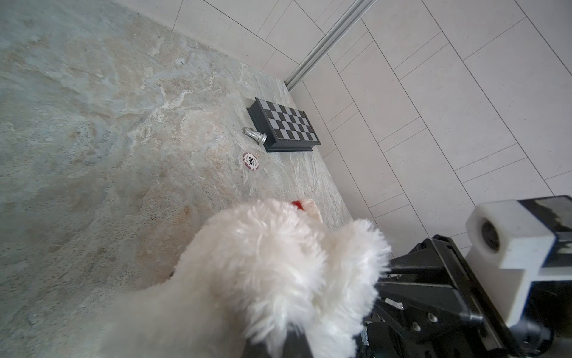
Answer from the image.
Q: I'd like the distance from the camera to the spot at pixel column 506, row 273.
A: 0.133 metres.
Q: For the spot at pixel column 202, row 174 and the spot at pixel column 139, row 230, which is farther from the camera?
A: The spot at pixel column 202, row 174.
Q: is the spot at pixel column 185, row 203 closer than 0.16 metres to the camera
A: No.
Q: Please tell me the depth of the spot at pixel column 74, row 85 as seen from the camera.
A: 0.258 metres.
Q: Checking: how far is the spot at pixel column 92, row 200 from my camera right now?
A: 0.222 metres.
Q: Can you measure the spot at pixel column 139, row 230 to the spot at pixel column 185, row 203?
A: 0.067 metres.
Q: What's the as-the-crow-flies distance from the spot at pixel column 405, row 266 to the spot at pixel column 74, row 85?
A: 0.431 metres.
